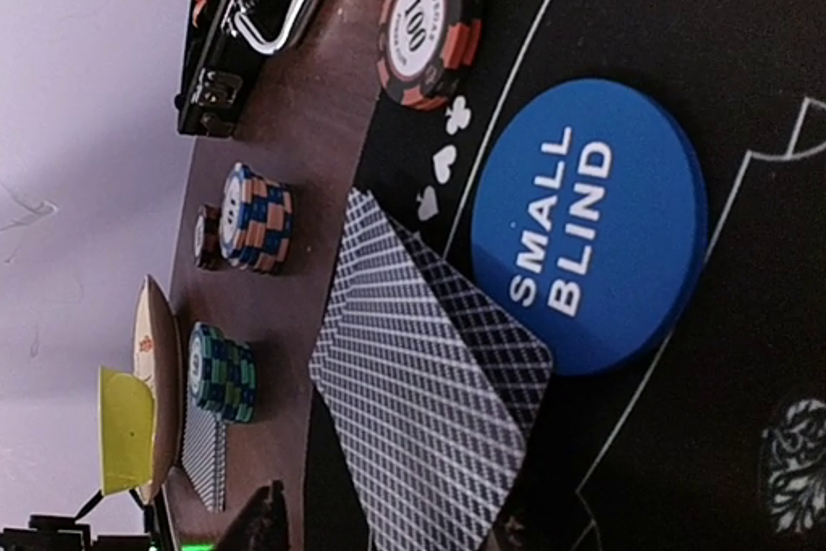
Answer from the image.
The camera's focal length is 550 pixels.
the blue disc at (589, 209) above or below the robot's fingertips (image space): above
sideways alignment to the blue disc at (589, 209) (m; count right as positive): +0.03
